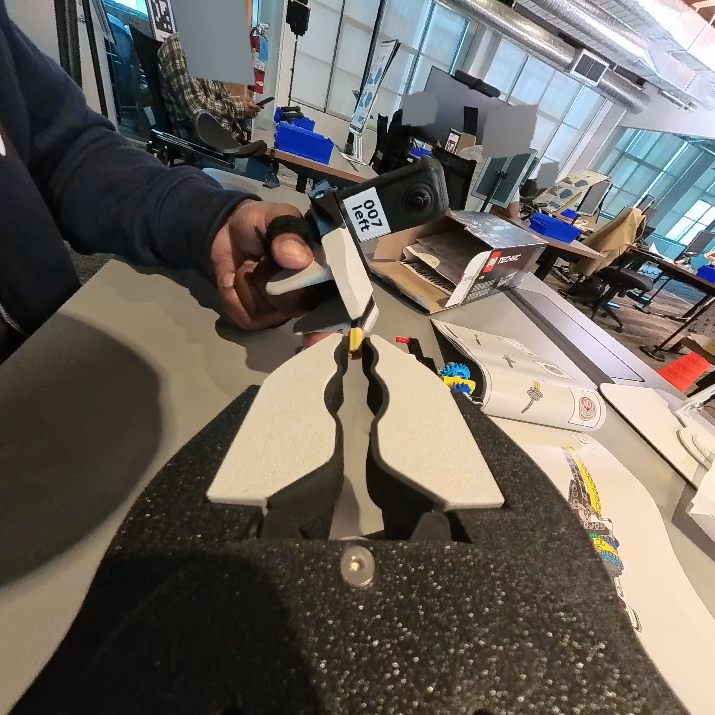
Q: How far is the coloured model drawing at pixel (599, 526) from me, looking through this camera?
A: 0.206 metres
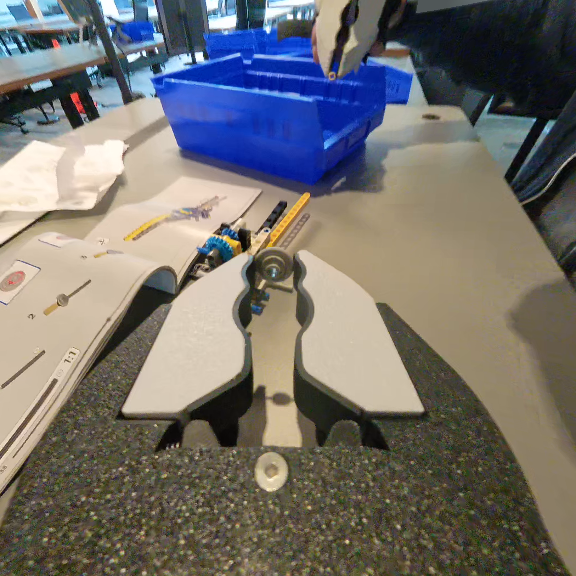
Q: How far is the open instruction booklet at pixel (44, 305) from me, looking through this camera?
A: 0.202 metres
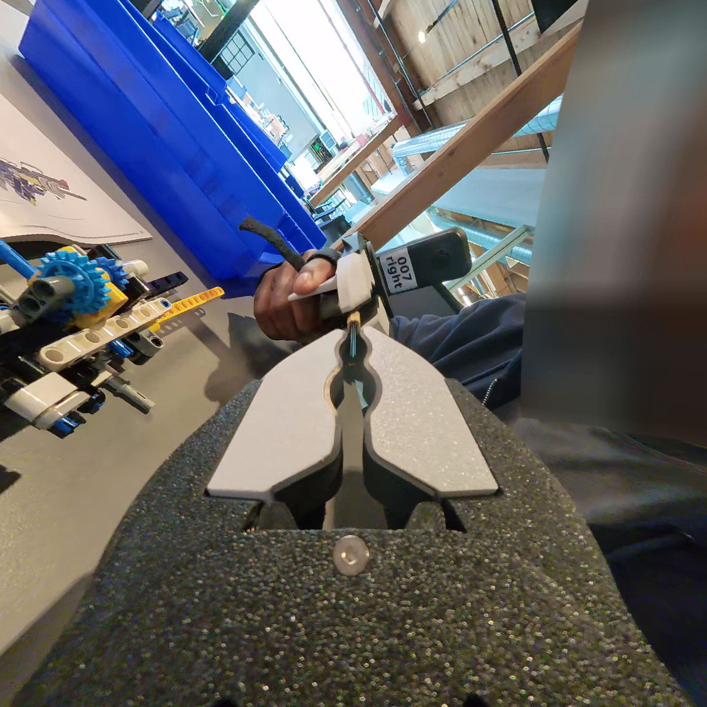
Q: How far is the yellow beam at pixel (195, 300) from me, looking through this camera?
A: 0.211 metres
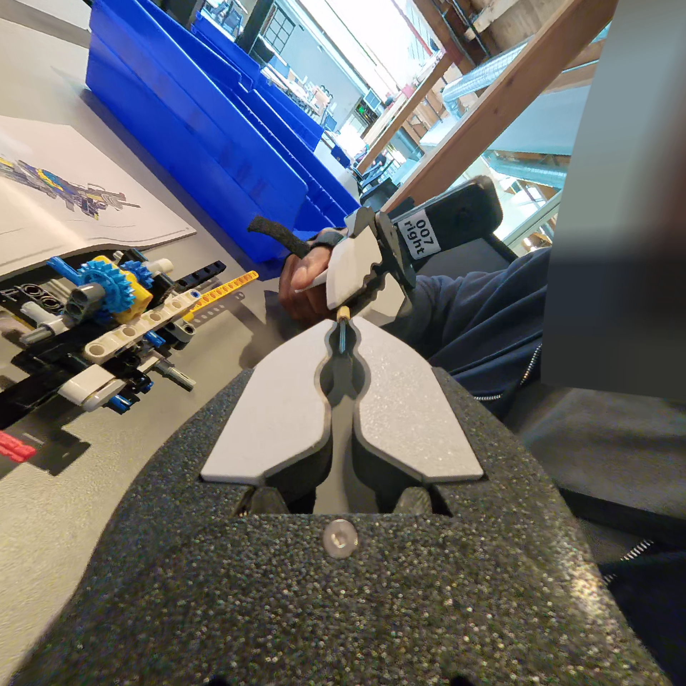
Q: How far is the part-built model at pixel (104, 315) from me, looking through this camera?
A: 0.124 metres
